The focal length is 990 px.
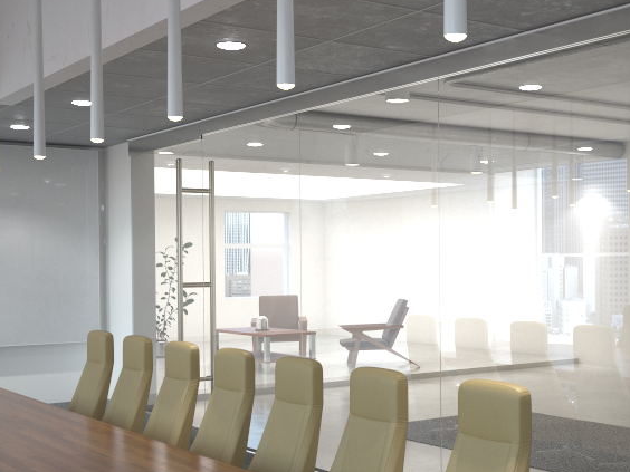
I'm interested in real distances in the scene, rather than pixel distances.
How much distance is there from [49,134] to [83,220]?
142cm

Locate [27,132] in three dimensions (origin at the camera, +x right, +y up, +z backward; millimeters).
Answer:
(-3300, 1191, -11818)

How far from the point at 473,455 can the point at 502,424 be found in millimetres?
241

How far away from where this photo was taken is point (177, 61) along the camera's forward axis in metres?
4.66

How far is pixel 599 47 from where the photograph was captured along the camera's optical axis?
20.0ft

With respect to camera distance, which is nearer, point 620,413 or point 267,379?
point 620,413

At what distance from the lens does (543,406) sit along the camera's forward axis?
6476 mm

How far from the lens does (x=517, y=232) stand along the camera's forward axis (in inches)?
264

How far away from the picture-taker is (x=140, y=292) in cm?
1226

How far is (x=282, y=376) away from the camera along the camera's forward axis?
586cm

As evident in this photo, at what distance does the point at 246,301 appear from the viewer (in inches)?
393

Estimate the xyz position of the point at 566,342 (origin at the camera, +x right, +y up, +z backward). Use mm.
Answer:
(1635, -689, -6306)

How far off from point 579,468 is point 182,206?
6.22 metres

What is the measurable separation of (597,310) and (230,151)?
5121mm

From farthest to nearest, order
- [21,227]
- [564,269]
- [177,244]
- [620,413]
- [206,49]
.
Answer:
[21,227] > [177,244] > [206,49] > [564,269] > [620,413]

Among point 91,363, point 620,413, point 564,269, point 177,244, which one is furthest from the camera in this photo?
point 177,244

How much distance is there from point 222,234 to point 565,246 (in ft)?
15.9

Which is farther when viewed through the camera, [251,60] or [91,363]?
[91,363]

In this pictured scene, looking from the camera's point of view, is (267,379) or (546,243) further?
(267,379)

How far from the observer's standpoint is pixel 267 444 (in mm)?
5857

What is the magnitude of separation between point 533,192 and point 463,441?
8.17 ft

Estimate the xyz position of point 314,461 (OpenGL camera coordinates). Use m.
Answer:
(0.00, -1.27, -5.54)

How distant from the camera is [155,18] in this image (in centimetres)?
645
